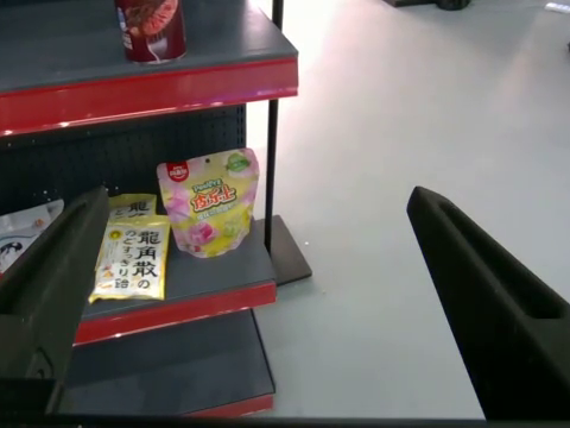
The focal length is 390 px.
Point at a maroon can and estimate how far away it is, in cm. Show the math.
Pixel: (150, 18)
Endpoints: (122, 31), (184, 31)
Apparent size = 184 - 122 = 62 px
Real size ~ 6.0 cm
Depth = focal length * real size / apparent size = 390 * 6.0 / 62 = 37.7 cm
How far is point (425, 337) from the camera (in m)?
1.19
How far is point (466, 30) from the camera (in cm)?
264.1
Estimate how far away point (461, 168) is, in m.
1.74
